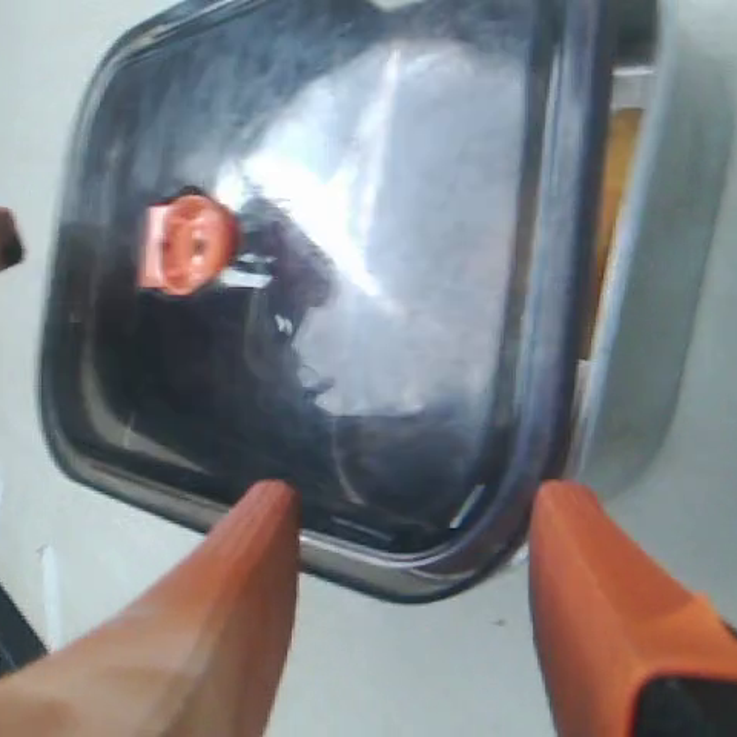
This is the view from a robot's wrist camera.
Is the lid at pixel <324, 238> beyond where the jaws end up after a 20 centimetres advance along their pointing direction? Nope
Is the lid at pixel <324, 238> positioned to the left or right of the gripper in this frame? left
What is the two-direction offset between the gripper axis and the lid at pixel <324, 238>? 2.2 centimetres to the left; 3.1 centimetres up
